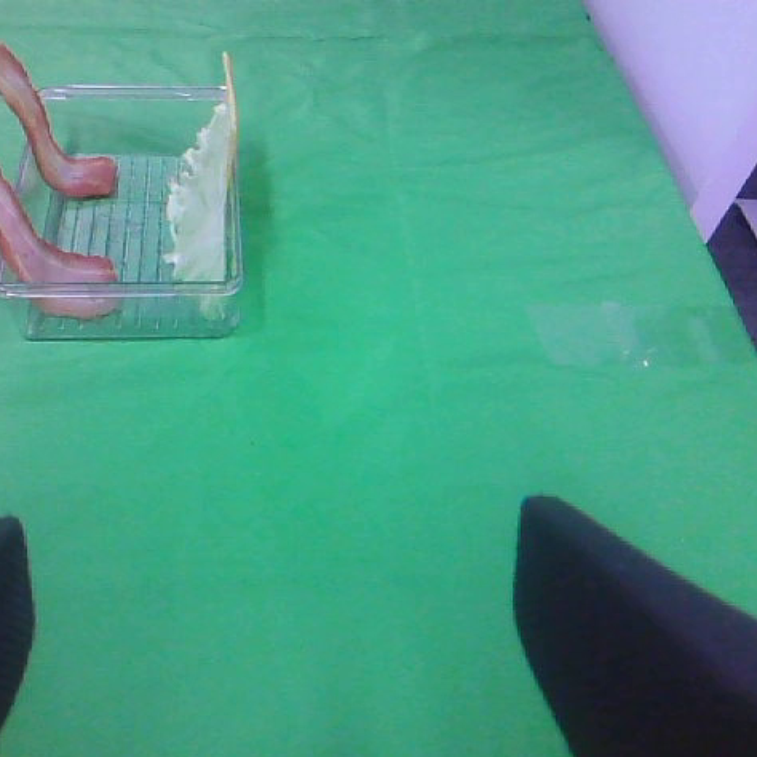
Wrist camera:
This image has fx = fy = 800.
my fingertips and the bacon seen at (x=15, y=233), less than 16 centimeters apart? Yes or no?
No.
